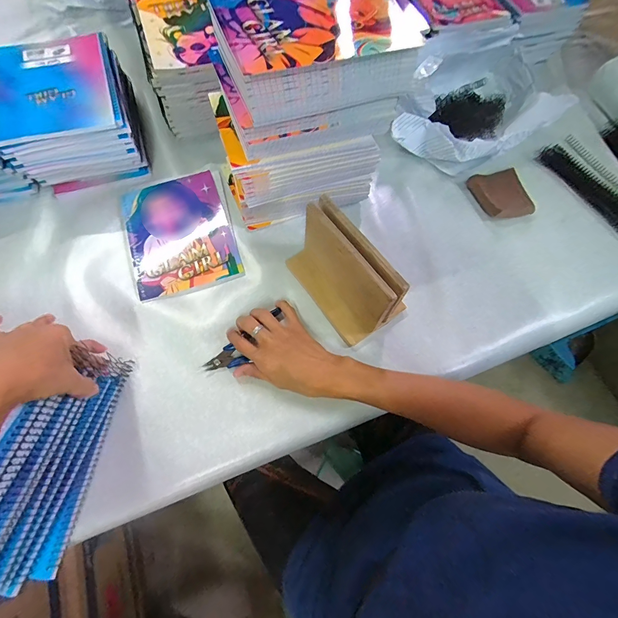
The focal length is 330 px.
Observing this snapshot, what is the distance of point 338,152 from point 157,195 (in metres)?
0.284

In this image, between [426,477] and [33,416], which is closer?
[33,416]

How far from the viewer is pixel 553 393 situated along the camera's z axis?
1.369 meters

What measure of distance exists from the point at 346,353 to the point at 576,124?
63.2 cm

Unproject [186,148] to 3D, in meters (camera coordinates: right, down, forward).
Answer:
(-0.216, -0.282, 0.576)

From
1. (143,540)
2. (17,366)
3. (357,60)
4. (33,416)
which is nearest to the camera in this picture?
(17,366)

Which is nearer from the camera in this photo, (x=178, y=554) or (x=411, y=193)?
(x=411, y=193)

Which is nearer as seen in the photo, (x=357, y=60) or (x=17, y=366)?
(x=17, y=366)

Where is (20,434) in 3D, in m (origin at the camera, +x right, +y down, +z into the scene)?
(-0.254, 0.110, 0.287)

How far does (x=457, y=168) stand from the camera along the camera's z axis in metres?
0.566

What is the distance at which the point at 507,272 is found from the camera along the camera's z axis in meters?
0.501

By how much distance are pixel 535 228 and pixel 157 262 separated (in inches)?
23.58

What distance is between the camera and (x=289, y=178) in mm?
443

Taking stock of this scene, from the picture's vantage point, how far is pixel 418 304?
0.472 metres

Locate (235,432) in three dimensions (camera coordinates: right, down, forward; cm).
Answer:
(-8.7, 14.6, 38.8)

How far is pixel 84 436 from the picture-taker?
35.2 centimetres

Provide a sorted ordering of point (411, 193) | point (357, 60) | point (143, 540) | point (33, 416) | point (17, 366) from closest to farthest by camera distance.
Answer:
point (17, 366) < point (33, 416) < point (357, 60) < point (411, 193) < point (143, 540)

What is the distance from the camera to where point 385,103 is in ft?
1.319

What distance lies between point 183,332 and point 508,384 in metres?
1.388

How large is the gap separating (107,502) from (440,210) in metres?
0.608

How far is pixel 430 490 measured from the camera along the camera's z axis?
0.434 metres

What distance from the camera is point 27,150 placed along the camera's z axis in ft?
1.433

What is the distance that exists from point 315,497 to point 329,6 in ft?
2.170
